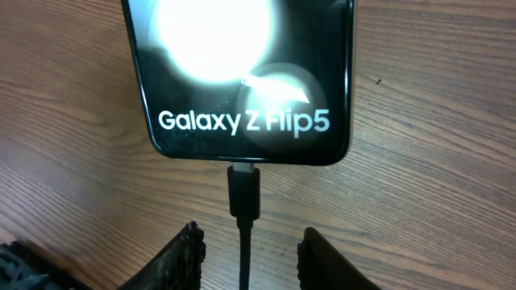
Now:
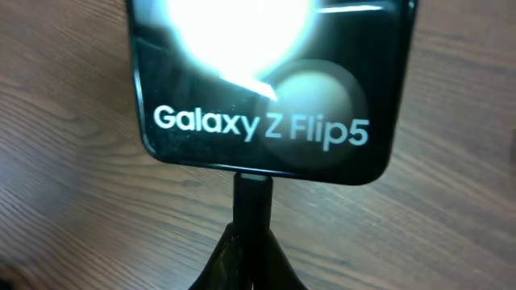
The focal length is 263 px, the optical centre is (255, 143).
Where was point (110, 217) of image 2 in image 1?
[143, 208]
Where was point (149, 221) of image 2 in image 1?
[177, 209]
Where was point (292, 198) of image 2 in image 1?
[307, 176]
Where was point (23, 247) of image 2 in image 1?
[74, 240]
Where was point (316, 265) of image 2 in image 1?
[336, 238]
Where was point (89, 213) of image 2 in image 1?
[125, 206]
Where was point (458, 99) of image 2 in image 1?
[471, 60]
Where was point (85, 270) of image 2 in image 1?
[127, 256]
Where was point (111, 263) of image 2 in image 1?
[148, 248]
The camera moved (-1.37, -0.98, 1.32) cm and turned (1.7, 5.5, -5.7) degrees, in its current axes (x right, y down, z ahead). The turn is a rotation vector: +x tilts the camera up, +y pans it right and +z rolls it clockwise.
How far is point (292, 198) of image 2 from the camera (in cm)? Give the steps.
In image 1: (307, 176)
Lens distortion: small
Corrected for the turn = (307, 176) rotated by (-1.7, -5.5, 5.7) degrees = (278, 187)
Disparity in x = 278 - 292 = -14 px
Pixels from centre = 278 - 255 = 23 px
Depth = (focal length * move right - pixels from centre * move ahead) / disparity = (263 * (-1.37) - 23 * 1.32) / (-14) = (-360.31 - 30.36) / (-14) = -390.67 / (-14) = 27.9 cm
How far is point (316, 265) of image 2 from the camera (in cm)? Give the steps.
In image 1: (336, 238)
Lens distortion: small
Corrected for the turn = (336, 238) rotated by (-1.7, -5.5, 5.7) degrees = (300, 251)
Disparity in x = 300 - 316 = -16 px
Pixels from centre = 300 - 255 = 45 px
Depth = (focal length * move right - pixels from centre * move ahead) / disparity = (263 * (-1.37) - 45 * 1.32) / (-16) = (-360.31 - 59.4) / (-16) = -419.71 / (-16) = 26.2 cm
